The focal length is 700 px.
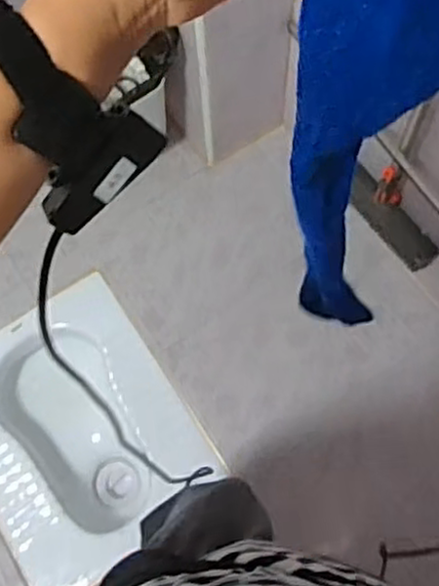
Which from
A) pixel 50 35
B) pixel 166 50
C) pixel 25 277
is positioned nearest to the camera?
pixel 50 35

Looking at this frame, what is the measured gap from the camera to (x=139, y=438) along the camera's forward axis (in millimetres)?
1420

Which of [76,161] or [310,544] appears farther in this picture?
[310,544]

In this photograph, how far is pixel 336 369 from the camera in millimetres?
1431

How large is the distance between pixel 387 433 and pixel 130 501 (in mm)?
551

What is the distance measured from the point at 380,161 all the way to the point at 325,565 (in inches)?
34.59

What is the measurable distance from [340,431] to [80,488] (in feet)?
1.77

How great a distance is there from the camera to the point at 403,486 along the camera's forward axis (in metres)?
1.37

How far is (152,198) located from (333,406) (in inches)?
23.32

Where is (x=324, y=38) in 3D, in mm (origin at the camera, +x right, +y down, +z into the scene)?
(56, -134, 357)

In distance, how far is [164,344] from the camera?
4.721ft

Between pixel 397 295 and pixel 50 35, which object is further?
pixel 397 295

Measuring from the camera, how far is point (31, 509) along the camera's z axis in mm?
1391

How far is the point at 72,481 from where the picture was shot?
1.49 m

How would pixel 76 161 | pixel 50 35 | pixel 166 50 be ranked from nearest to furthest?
pixel 50 35, pixel 76 161, pixel 166 50

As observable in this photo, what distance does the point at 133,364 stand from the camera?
4.736 ft

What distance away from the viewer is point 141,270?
1.47 meters

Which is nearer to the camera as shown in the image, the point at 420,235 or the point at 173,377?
the point at 420,235

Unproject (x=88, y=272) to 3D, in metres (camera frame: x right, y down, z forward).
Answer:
(-0.283, -0.047, 1.511)

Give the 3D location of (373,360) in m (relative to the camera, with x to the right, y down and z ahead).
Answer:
(0.307, 0.131, 1.443)

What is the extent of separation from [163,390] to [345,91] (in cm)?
110.2

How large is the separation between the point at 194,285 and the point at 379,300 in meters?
0.38

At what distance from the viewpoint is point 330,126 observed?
409 millimetres
